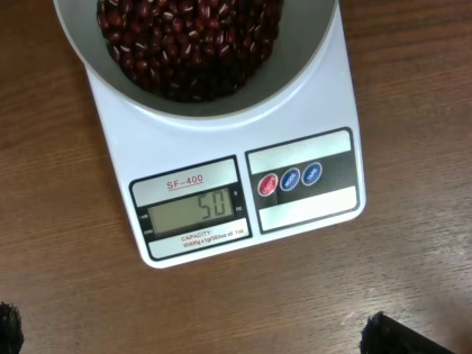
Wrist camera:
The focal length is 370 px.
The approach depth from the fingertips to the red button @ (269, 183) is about 6 in.
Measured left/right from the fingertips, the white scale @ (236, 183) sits 1 in to the right.
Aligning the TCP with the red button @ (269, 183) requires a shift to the right.
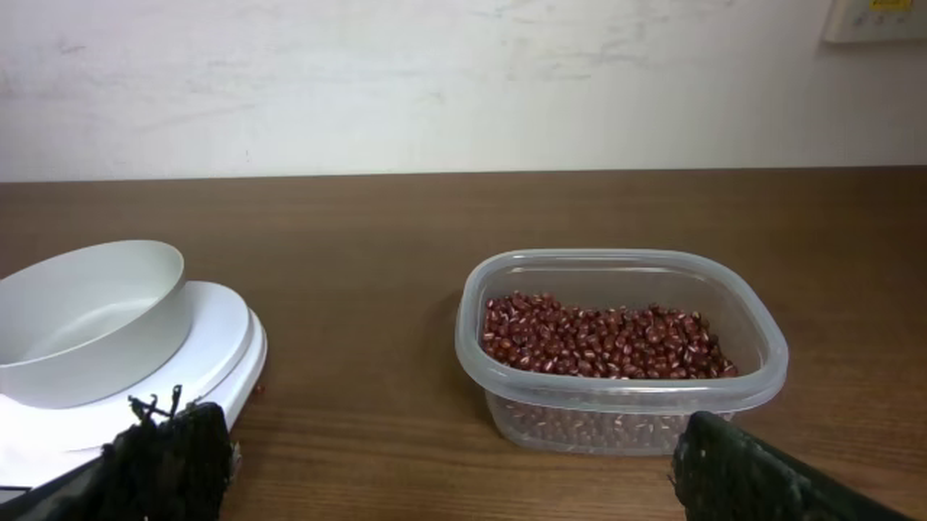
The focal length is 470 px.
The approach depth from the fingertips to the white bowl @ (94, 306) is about 8 in.
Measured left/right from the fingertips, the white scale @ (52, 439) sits 9 in to the left.
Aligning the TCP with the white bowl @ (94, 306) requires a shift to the left.
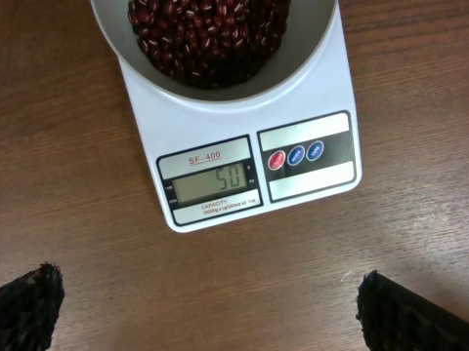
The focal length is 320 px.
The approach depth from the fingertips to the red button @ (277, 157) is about 6 in.
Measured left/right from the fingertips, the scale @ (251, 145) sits 1 in to the right.
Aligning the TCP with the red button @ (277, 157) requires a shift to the right.
